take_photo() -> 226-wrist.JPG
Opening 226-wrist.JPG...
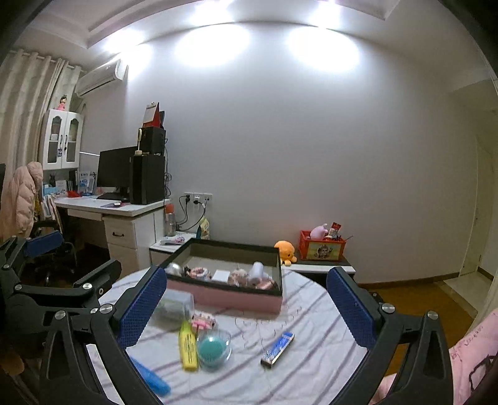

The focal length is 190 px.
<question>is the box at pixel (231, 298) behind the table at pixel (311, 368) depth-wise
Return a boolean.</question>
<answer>True</answer>
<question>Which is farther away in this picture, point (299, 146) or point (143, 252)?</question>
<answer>Point (299, 146).</answer>
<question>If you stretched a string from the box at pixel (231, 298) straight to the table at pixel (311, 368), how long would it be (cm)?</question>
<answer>Approximately 20 cm.</answer>
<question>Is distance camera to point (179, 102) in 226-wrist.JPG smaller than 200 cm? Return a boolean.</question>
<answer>True</answer>
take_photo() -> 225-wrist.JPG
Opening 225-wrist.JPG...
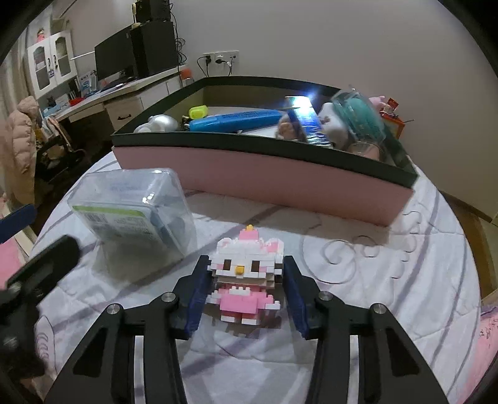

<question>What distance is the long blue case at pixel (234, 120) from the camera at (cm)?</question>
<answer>Approximately 18 cm.</answer>
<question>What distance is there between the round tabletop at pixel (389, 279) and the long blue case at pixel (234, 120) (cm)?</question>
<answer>Approximately 20 cm.</answer>
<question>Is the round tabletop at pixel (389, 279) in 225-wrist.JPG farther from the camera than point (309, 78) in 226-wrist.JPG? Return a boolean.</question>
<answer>False</answer>
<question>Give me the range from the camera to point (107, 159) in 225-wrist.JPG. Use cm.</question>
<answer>Approximately 22 cm.</answer>
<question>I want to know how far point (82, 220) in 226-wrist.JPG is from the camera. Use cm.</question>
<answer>Approximately 179 cm.</answer>
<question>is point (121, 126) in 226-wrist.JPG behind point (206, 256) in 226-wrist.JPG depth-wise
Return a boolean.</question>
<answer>True</answer>
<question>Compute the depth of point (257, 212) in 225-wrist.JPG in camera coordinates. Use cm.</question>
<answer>Approximately 15 cm.</answer>
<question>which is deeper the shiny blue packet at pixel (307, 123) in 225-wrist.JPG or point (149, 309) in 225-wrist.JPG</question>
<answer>The shiny blue packet at pixel (307, 123) in 225-wrist.JPG.</answer>
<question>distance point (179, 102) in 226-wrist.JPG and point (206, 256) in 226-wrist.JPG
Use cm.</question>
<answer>Approximately 142 cm.</answer>
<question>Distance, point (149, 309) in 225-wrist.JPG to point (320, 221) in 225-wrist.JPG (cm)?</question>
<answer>Approximately 13 cm.</answer>
